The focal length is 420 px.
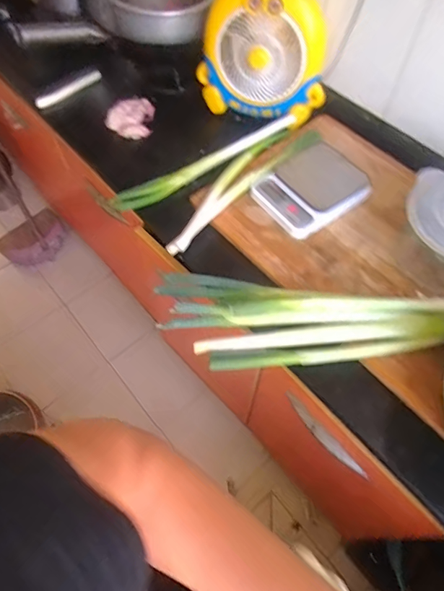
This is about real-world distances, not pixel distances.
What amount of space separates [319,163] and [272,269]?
24.2 cm

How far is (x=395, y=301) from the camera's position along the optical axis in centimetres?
65.3

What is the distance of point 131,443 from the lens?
0.305 metres

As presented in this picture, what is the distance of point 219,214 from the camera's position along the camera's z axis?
2.567ft

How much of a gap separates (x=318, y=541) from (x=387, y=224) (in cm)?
93.7

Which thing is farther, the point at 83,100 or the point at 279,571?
the point at 83,100

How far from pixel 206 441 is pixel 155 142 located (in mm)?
910

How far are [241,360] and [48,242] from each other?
50.74 inches

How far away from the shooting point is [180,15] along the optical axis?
0.859m

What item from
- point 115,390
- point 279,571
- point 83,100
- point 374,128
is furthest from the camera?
point 115,390

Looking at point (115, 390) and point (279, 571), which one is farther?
point (115, 390)

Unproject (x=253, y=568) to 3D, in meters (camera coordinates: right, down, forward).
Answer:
(0.019, 0.165, 0.259)

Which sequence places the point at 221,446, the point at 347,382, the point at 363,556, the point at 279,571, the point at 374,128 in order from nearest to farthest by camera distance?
the point at 279,571
the point at 347,382
the point at 374,128
the point at 363,556
the point at 221,446

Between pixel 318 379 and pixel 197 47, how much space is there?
2.465 feet

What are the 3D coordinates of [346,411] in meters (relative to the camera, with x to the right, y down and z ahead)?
(0.223, 0.209, 0.765)

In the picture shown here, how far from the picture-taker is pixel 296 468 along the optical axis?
1111 mm

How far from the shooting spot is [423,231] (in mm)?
637

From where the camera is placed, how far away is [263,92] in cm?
88.7

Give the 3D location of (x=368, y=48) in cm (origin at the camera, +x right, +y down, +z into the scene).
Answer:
(27.2, -45.9, 77.7)

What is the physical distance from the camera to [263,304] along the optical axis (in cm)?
67.8

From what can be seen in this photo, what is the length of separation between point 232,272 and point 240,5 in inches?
19.36

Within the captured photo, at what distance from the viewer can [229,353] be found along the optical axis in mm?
661

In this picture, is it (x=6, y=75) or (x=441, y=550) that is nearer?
(x=441, y=550)
